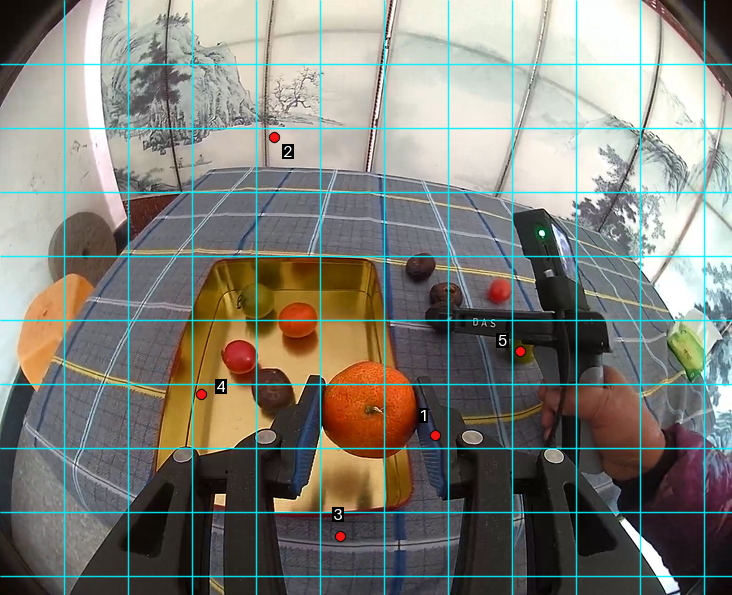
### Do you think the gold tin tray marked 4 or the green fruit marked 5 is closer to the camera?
gold tin tray

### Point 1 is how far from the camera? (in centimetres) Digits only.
8.2

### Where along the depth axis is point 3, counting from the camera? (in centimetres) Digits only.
15.5

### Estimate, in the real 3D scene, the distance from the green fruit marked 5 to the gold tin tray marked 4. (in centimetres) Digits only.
31.8

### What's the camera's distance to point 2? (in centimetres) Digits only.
94.2

